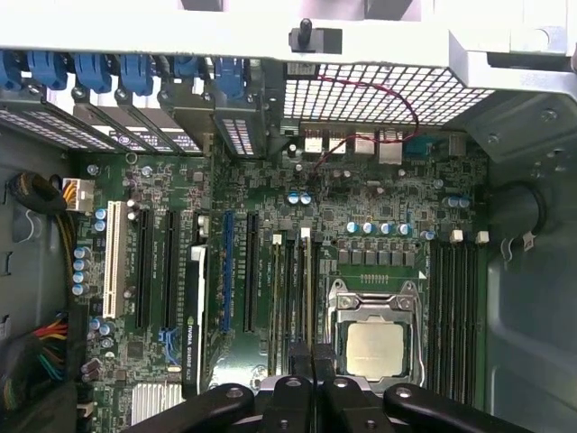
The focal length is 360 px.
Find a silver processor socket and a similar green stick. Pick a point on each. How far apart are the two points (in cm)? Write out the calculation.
Silver processor socket: at (374, 346), depth ≈ 27.0 cm
Similar green stick: at (278, 289), depth ≈ 27.5 cm
Gap across the image ≈ 8.5 cm
Depth gap = 27.5 - 27.0 = 0.5 cm
Distance = √(gap across the image² + depth gap²) = √(8.5² + 0.5²) = 8.5 cm
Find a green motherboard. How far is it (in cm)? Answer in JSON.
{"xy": [361, 193], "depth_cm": 28.2}
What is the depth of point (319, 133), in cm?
26.4
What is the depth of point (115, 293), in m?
0.258
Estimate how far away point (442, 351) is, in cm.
27.8
